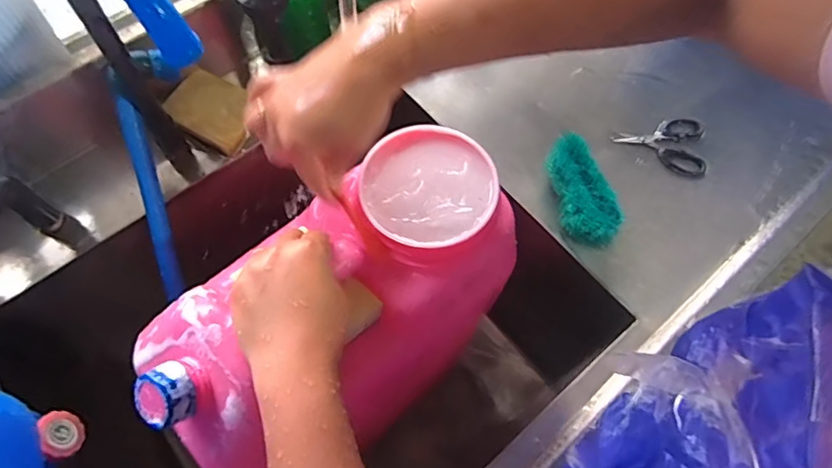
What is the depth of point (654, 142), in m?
0.629
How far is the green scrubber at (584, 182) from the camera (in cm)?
58.5
